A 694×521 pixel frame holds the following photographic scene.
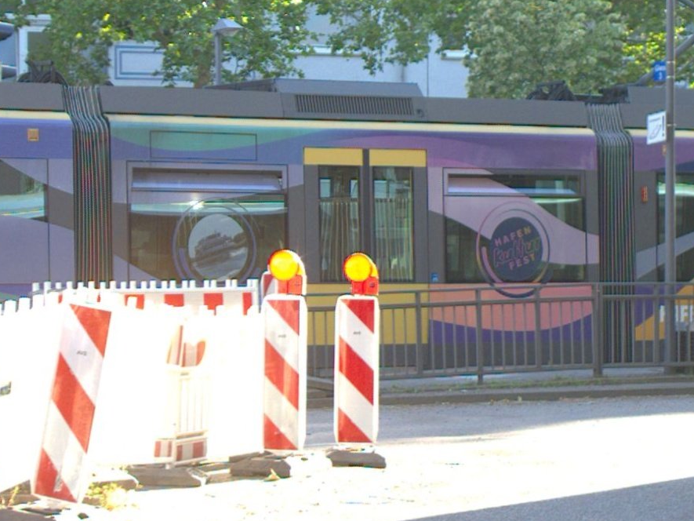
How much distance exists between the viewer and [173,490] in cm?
1682

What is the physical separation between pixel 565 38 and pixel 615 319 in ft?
39.0

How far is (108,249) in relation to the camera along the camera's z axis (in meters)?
27.5

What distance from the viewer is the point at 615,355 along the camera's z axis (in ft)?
89.2

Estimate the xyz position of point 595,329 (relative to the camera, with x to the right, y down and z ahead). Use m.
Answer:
(2.79, 0.77, 30.34)

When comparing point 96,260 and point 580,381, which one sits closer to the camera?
point 96,260

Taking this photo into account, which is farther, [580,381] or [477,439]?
[580,381]

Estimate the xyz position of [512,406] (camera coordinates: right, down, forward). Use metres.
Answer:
(1.58, 1.38, 25.74)

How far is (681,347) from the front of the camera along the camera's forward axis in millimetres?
30929

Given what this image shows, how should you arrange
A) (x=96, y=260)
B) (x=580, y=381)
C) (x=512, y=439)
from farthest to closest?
1. (x=580, y=381)
2. (x=96, y=260)
3. (x=512, y=439)

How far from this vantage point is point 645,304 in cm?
3059

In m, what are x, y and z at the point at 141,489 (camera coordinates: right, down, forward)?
(-1.14, 1.26, 14.90)

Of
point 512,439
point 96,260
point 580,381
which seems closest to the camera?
point 512,439

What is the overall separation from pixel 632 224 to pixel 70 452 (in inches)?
693

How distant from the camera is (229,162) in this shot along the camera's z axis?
28.1 metres

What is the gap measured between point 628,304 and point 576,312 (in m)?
0.72

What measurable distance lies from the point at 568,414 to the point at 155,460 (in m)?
9.49

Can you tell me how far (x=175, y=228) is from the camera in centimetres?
2786

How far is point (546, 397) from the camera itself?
26.1m

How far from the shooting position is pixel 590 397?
2636 cm

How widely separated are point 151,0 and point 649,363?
20.4 meters

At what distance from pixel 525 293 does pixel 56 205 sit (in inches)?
224
